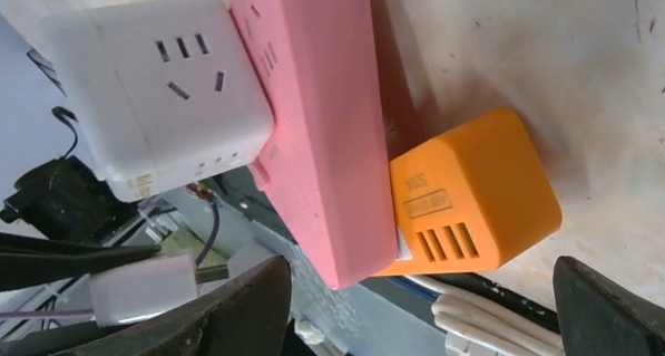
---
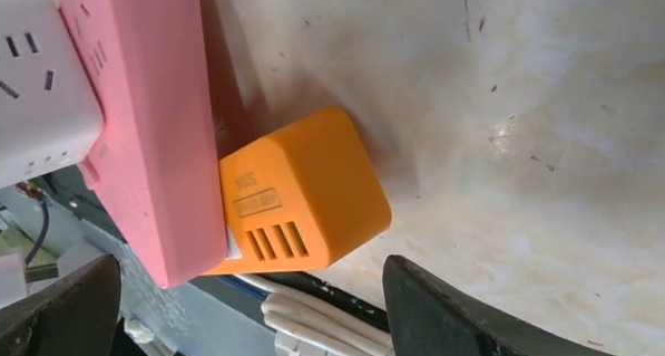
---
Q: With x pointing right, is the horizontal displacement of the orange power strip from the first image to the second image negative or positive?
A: Negative
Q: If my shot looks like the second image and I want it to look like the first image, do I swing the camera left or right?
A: Left
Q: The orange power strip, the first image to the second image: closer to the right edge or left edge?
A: Left edge
